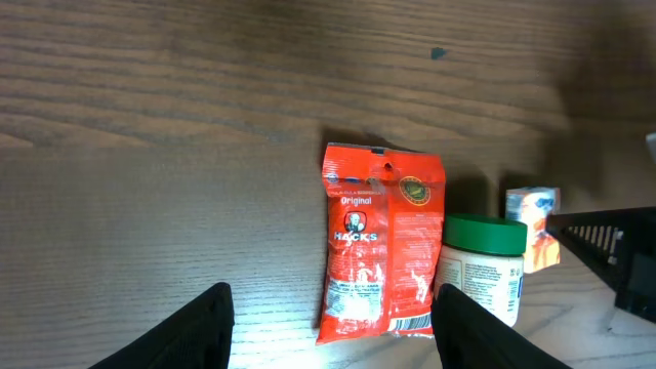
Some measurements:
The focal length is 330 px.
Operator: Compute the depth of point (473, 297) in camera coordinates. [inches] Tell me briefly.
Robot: From the viewpoint of this photo, point (473, 297) is 9.9 inches away.
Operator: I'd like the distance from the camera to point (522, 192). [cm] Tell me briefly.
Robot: Measured from the camera, point (522, 192) is 29.5 centimeters away.
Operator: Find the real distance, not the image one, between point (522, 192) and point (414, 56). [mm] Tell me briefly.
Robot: The distance from point (522, 192) to point (414, 56) is 153 millimeters.
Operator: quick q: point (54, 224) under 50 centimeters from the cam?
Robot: yes
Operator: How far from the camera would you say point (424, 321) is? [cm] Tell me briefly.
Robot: Measured from the camera, point (424, 321) is 27.9 centimeters away.
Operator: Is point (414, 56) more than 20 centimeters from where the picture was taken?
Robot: yes
